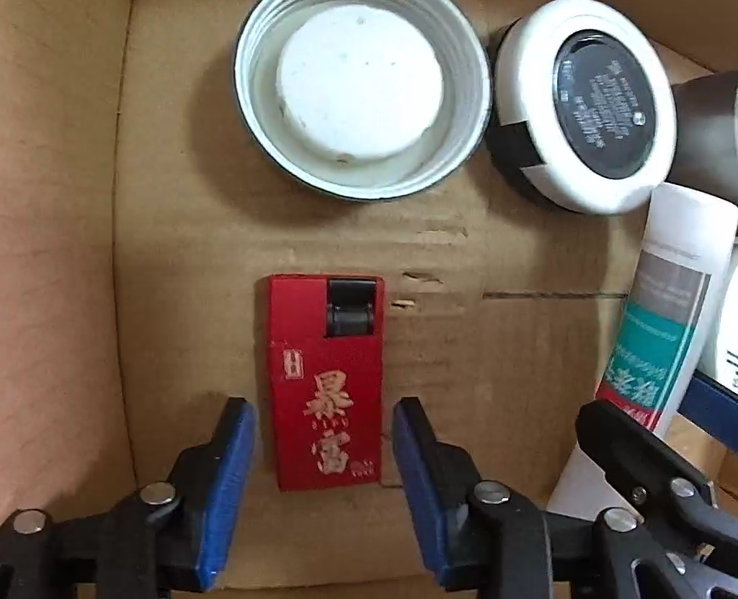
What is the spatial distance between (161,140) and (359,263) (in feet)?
0.231

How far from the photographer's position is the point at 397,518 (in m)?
0.155

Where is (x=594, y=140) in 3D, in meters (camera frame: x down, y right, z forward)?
(-0.048, 0.071, 0.118)

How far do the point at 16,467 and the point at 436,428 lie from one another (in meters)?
0.129

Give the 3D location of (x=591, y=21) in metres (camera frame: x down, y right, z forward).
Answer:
(-0.086, 0.074, 0.108)

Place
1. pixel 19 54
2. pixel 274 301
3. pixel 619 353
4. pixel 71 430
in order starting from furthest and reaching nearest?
pixel 619 353 → pixel 274 301 → pixel 71 430 → pixel 19 54

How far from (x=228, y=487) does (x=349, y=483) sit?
64 mm

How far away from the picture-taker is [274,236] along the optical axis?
0.126 meters

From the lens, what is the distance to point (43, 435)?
2.86 inches

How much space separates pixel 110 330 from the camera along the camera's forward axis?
113 mm

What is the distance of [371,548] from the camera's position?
155mm

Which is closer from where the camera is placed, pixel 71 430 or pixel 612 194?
pixel 71 430

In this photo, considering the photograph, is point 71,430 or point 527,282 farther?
point 527,282

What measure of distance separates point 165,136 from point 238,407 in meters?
0.080

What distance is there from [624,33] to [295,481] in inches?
7.22

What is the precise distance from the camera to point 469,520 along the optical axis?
0.072m

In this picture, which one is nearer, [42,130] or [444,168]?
[42,130]

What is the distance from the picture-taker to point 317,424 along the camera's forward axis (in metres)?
0.129

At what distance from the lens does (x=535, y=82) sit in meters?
0.110

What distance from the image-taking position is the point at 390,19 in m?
0.098

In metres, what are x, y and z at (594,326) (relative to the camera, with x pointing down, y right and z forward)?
(0.011, 0.090, 0.161)

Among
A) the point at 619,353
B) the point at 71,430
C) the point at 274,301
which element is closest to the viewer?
the point at 71,430

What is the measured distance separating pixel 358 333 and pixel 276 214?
0.137ft
